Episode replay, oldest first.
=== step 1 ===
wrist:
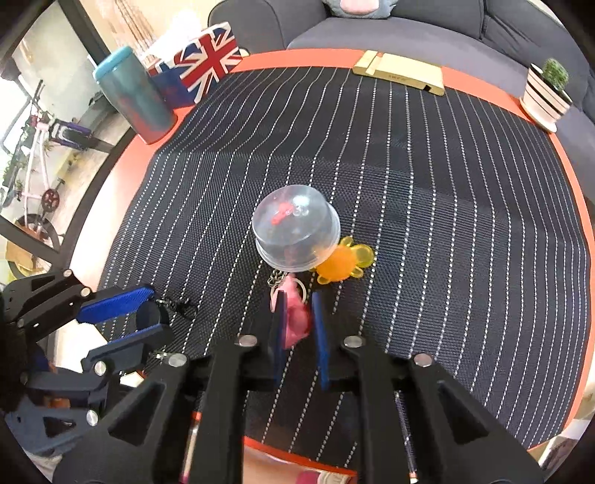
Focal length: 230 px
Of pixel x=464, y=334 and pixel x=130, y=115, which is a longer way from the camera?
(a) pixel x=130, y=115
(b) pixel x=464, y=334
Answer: a
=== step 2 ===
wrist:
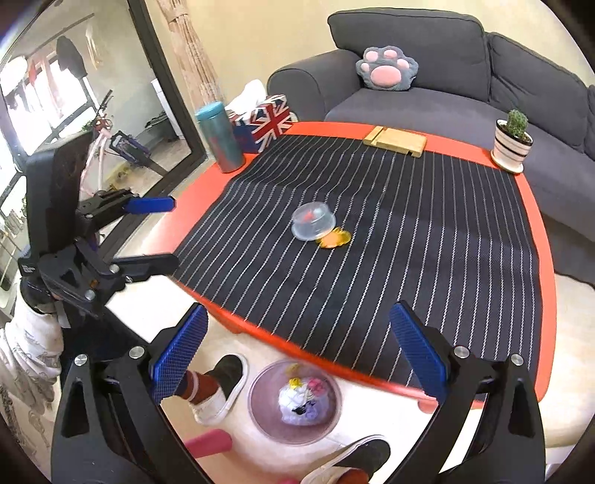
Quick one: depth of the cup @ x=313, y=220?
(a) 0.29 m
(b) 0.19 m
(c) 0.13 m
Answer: a
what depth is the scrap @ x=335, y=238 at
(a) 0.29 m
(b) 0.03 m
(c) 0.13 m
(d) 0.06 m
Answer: a
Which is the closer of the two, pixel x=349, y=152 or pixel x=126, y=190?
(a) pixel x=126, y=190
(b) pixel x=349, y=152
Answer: a
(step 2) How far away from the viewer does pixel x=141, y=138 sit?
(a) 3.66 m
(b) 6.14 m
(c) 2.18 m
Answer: c
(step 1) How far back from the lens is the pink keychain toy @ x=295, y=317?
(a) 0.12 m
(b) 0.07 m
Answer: a
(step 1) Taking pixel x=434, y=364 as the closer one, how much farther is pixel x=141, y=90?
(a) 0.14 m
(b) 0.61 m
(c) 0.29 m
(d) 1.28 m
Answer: a
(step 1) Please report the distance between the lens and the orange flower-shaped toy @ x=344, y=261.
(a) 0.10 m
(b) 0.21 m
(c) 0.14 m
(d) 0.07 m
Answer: c
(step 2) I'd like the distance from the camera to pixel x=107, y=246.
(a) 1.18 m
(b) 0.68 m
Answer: a
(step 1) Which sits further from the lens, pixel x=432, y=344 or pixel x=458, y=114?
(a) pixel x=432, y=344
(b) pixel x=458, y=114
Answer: b
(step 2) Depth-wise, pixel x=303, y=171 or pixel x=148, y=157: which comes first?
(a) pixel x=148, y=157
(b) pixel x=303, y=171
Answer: b
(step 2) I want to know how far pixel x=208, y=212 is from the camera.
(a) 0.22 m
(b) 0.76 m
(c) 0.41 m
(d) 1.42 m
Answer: c
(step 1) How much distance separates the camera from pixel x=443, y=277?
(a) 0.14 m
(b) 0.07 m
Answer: a
